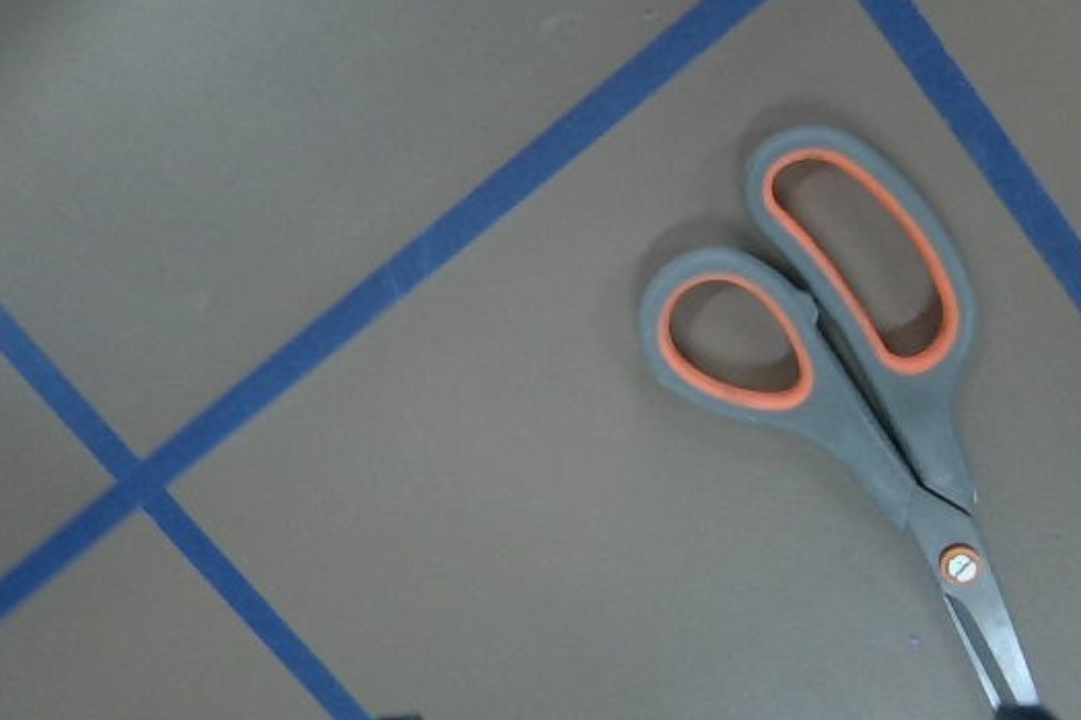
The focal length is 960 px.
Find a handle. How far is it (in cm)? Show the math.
Location: (913, 387)
Endpoints: (846, 337), (961, 264)
Size in pixels = √((961 − 846)² + (337 − 264)²) = 136 px
Actual size ≈ 3.4 cm
Distance = focal length × actual size ÷ size in pixels = 960 × 3.4 ÷ 136 = 24.0 cm
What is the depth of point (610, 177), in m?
0.242
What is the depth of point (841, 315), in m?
0.237
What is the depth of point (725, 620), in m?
0.269
